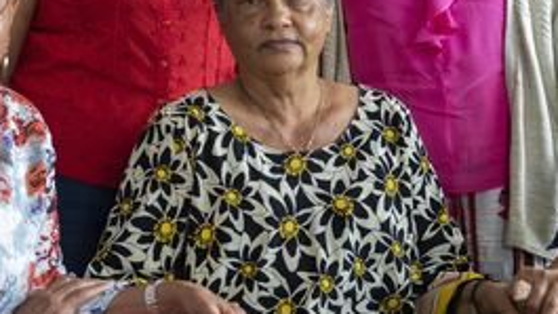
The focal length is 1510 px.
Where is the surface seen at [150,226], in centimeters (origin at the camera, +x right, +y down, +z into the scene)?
(-21, 11, 248)

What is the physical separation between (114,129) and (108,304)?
59cm

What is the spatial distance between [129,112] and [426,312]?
723 millimetres

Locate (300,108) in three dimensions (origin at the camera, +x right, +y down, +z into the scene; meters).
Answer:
(0.04, -0.08, 2.61)

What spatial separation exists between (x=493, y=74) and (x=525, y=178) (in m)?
0.22

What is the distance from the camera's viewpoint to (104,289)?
2.31 metres

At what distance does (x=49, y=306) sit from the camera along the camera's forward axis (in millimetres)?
2242

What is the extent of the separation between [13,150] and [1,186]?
0.07 m

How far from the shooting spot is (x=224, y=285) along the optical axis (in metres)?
2.45

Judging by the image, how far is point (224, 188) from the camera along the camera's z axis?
249 centimetres

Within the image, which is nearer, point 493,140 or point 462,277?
point 462,277

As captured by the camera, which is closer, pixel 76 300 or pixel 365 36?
pixel 76 300

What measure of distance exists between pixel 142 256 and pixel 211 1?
0.68 metres

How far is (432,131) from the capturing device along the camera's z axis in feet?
9.93

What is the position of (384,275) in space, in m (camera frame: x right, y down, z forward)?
(0.17, 0.20, 2.51)

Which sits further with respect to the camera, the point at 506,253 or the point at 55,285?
the point at 506,253

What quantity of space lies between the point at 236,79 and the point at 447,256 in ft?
1.59

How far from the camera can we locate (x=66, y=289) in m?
2.27

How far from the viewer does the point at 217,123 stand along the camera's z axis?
2.54 metres

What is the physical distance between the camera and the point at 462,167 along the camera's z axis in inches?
120

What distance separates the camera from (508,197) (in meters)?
3.06
